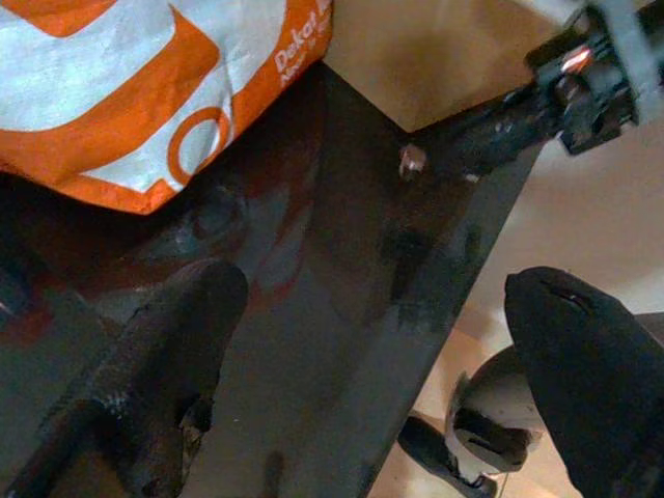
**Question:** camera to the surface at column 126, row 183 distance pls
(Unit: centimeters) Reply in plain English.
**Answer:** The surface at column 126, row 183 has a depth from the camera of 27.6 cm.

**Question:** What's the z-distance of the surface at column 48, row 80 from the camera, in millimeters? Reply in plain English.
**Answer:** Relative to the camera, the surface at column 48, row 80 sits at a depth of 210 mm.

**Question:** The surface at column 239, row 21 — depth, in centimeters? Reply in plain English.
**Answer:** Relative to the camera, the surface at column 239, row 21 sits at a depth of 27.7 cm.

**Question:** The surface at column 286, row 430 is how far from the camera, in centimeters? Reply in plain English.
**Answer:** In this image, the depth of the surface at column 286, row 430 is roughly 23.3 cm.

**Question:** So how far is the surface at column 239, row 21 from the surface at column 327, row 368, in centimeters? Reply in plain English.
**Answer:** A string stretched from the surface at column 239, row 21 to the surface at column 327, row 368 would measure 23.0 cm.

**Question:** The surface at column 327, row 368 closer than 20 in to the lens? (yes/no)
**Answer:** Yes.

